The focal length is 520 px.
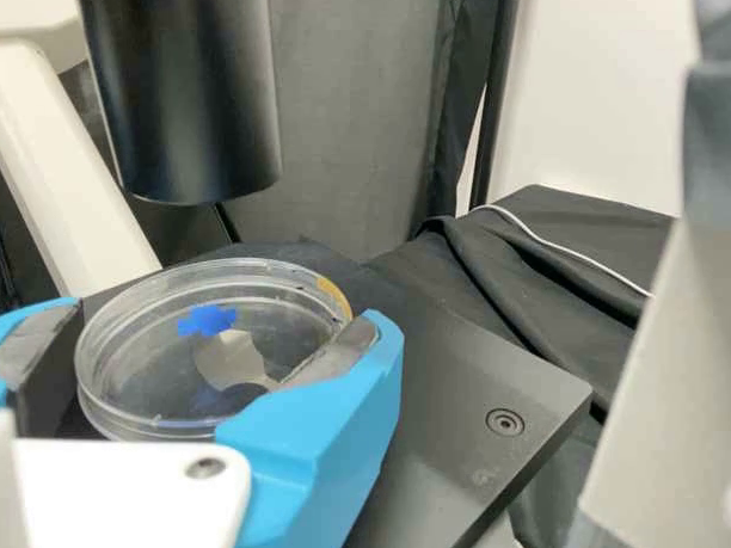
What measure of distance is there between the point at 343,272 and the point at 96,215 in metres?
0.13

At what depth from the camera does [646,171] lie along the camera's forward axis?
805mm

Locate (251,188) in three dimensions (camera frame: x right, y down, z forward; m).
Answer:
(-0.031, -0.024, 0.143)

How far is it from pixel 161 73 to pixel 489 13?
0.88 m

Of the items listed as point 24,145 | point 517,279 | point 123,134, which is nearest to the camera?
point 123,134

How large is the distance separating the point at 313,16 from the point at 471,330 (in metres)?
0.69

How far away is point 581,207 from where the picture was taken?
0.78 metres

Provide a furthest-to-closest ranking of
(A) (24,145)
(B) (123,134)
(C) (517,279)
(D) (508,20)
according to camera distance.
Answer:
(D) (508,20) > (C) (517,279) > (A) (24,145) > (B) (123,134)

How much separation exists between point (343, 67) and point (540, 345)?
0.55 m

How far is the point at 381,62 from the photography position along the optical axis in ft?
2.81

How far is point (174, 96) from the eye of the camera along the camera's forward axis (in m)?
0.13

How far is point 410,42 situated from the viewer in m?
0.87

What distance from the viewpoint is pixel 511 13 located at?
861 mm

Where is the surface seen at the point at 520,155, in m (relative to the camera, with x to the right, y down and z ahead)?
(0.284, -0.218, 0.956)

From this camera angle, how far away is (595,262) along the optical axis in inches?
24.66

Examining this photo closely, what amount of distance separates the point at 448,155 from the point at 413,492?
0.90 metres

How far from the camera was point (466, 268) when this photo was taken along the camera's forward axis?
0.65m

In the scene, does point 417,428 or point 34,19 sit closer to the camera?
point 417,428

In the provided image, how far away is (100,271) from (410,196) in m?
0.79

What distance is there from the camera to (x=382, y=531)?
0.475 feet

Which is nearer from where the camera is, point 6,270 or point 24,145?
point 24,145

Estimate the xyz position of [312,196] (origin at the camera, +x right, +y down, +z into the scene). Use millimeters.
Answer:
(-91, -133, 892)

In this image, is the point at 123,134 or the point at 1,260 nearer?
the point at 123,134
